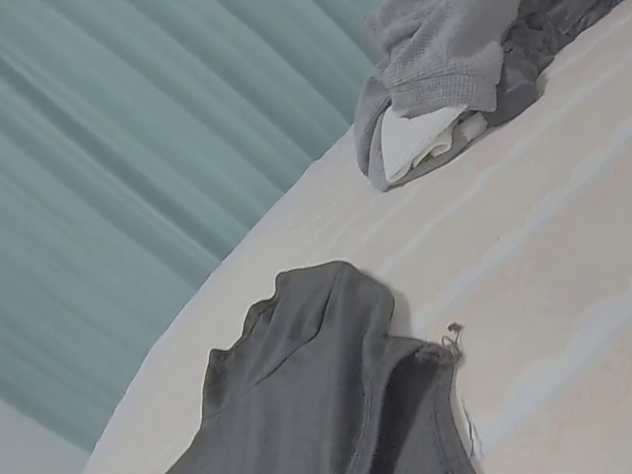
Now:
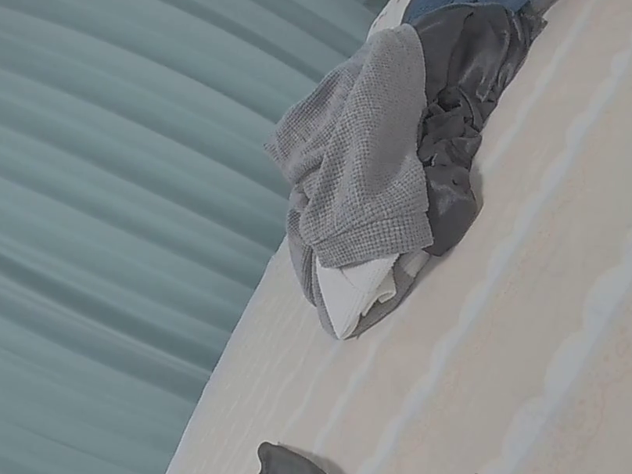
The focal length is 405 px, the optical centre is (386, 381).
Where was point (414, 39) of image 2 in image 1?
out of view
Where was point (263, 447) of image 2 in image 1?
[282, 275]
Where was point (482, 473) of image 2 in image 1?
[504, 237]
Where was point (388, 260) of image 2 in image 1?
[454, 110]
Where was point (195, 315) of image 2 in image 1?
[222, 205]
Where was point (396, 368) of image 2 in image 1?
[437, 196]
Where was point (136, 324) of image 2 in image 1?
[162, 199]
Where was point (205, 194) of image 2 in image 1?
[265, 90]
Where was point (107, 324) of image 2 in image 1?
[134, 191]
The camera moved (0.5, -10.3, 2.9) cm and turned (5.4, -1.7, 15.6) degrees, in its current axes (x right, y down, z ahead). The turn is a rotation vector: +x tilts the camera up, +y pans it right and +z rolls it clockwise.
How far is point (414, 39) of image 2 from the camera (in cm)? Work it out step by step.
In image 1: out of view, so can't triangulate
Depth ≈ 25.7 cm
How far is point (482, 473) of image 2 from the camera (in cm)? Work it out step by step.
In image 1: (504, 237)
Lens distortion: too large to triangulate
Depth ≈ 16.1 cm
